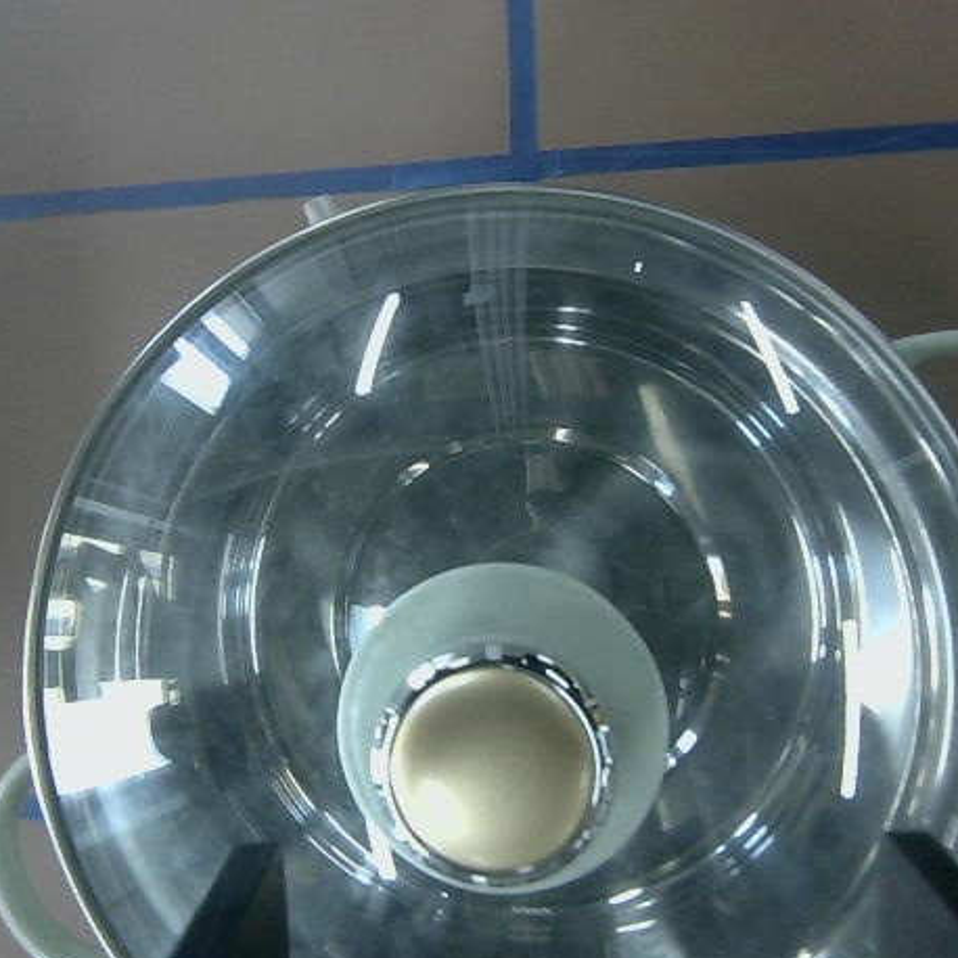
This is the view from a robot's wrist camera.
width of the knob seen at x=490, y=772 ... 4 cm
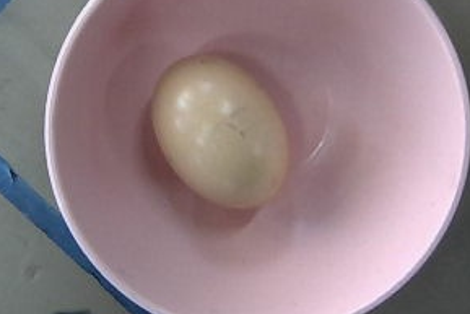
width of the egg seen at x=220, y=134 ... 6 cm
